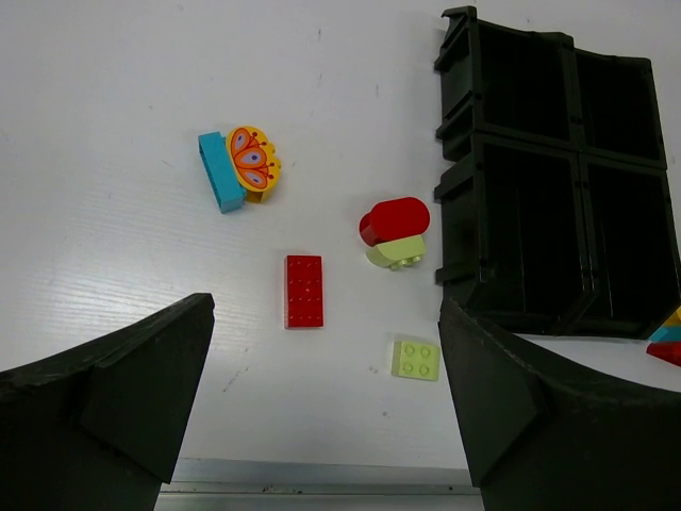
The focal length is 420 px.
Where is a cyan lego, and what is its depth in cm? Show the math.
Location: (230, 194)
Edge pixels: (209, 133), (236, 208)
Size in the image = sqrt((236 - 209)**2 + (208 - 133)**2) = 80 px
Real size ~ 6.8 cm
Distance = focal length * real size / size in the image = 420 * 6.8 / 80 = 35.7 cm
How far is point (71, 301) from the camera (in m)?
0.332
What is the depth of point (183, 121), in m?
0.388
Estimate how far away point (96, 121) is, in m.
0.366
